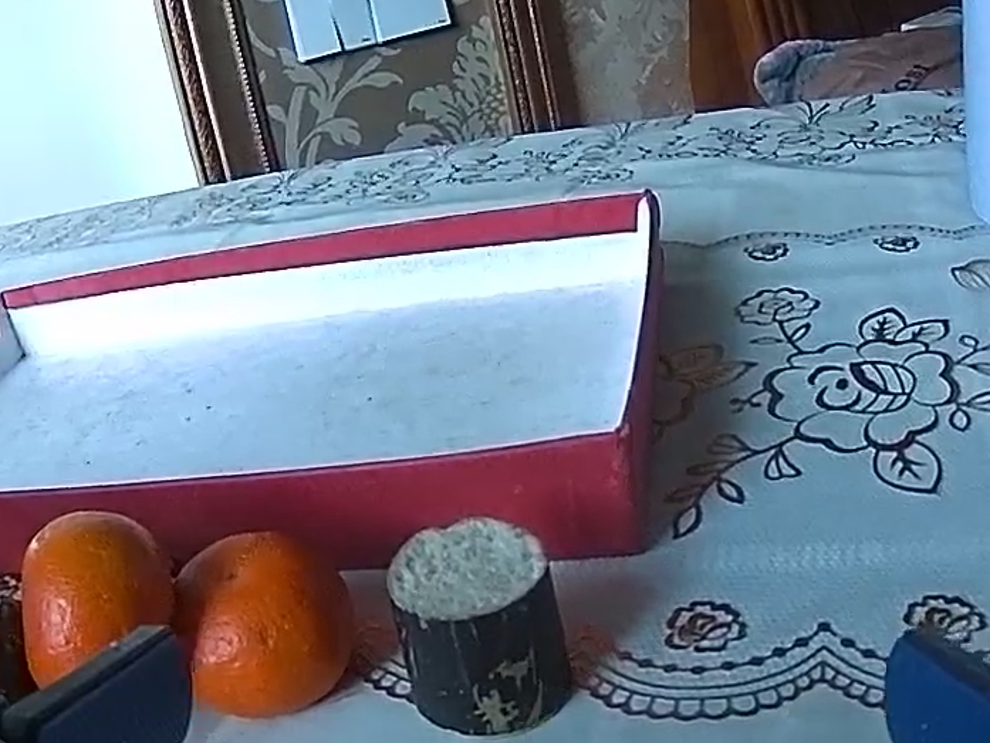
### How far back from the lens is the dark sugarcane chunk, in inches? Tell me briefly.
About 6.7 inches from the camera.

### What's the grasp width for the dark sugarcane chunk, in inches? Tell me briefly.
Approximately 1.1 inches.

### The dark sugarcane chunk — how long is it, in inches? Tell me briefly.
I'd put the dark sugarcane chunk at 1.5 inches.

